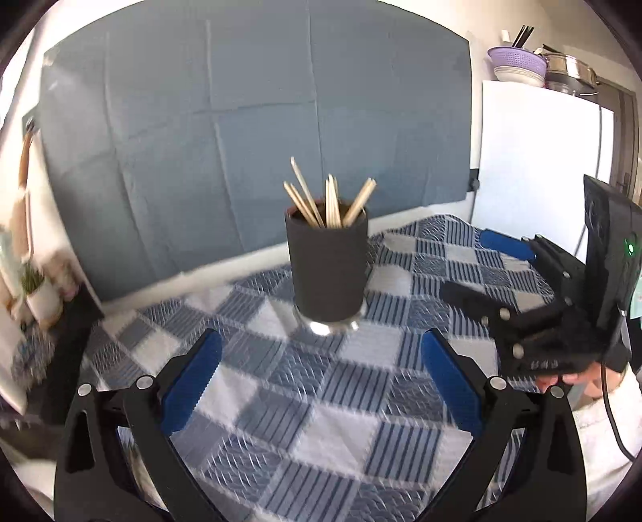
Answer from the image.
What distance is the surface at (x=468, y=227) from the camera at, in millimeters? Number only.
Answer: 538
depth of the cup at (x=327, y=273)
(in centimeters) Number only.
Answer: 29.0
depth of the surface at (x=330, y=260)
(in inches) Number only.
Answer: 11.0
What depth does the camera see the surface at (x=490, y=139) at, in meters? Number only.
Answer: 0.646
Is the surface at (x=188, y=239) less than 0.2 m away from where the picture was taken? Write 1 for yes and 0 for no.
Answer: 0
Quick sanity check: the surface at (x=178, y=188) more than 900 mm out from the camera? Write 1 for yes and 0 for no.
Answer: 0
